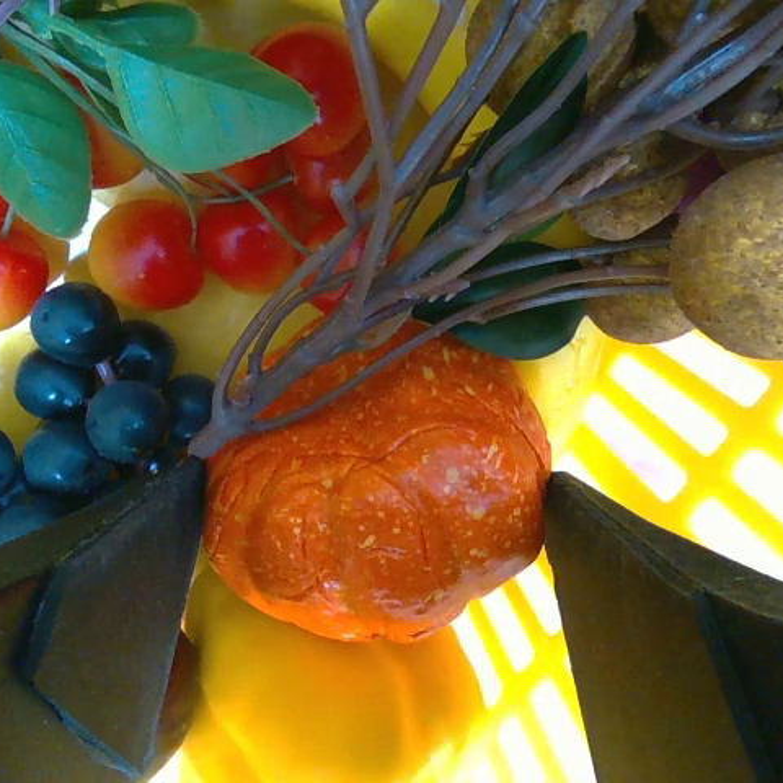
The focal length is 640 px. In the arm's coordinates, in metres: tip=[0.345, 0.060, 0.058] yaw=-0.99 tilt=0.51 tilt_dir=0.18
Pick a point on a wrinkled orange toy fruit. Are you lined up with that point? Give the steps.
Wrinkled orange toy fruit: pixel (374, 491)
Going straight down, the gripper lands at: (372, 476)
Error right in the picture ≈ -0.005 m
Error up in the picture ≈ 0.015 m (measured parallel to the ground, though from here the point appears below the landing spot)
Picture right, in the arm's axes = (cos(yaw), sin(yaw)) = (cos(-0.99), sin(-0.99)) = (0.549, -0.836)
Picture up, in the arm's axes = (-sin(yaw), cos(yaw)) = (0.836, 0.549)
Move = error right × picture right + error up × picture up = -0.005 × (0.549, -0.836) + 0.015 × (0.836, 0.549) = (0.010, 0.012) m
Goal = tip + move = (0.345, 0.060) + (0.010, 0.012) = (0.355, 0.072) m
Length of the move = √(0.010² + 0.012²) = 0.016 m
Lined up (within 0.02 m)? 0.016 < 0.02, so yes
